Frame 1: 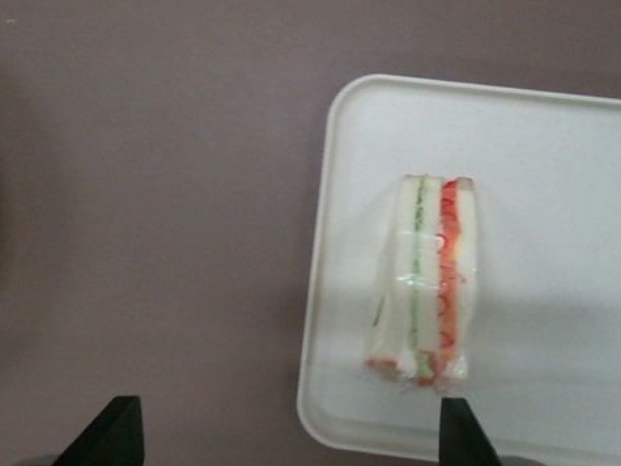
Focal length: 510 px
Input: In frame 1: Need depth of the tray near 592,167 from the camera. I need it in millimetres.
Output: I'd estimate 335 mm.
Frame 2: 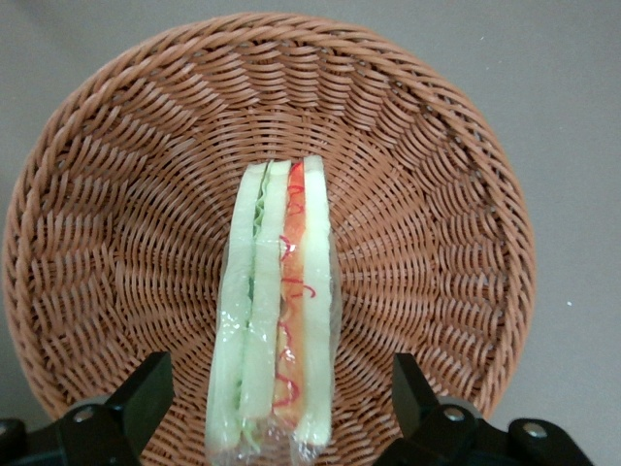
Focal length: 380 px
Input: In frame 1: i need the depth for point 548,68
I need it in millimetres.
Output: 335 mm, roughly.
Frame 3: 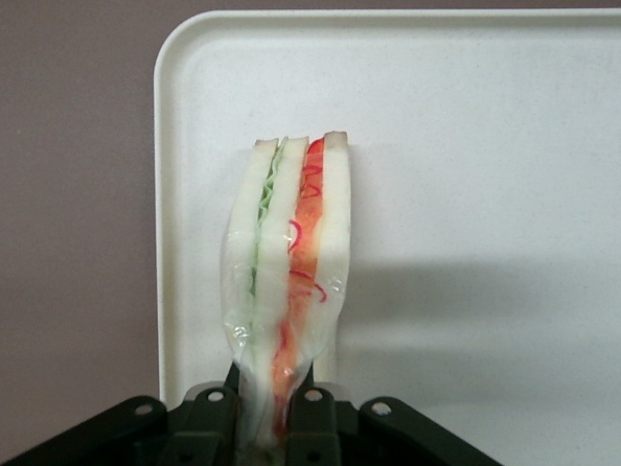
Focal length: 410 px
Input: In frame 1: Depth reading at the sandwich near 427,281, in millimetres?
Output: Estimated at 291 mm.
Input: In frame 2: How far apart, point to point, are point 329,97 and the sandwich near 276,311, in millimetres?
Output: It's about 132 mm.
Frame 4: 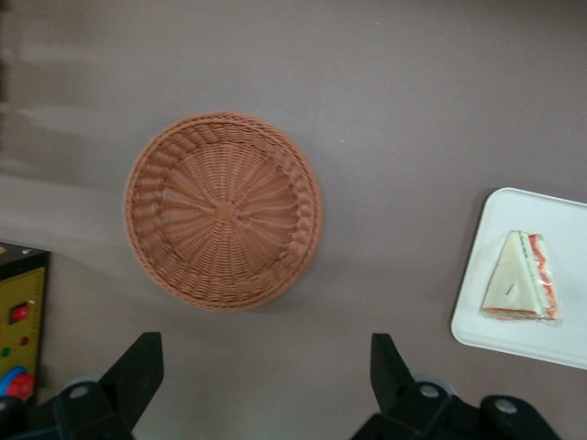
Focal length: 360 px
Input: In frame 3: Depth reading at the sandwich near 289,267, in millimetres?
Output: About 134 mm.
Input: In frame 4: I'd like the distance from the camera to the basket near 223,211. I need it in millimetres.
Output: Around 564 mm.
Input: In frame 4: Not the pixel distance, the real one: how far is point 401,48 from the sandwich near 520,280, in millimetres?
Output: I'd say 391 mm.
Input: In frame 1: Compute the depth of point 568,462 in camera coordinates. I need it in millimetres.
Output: Around 353 mm.
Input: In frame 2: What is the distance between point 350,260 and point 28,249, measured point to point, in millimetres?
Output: Estimated: 185 mm.
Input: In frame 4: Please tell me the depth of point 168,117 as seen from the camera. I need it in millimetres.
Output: Roughly 558 mm.
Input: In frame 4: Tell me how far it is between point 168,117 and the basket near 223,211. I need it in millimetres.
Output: Roughly 170 mm.
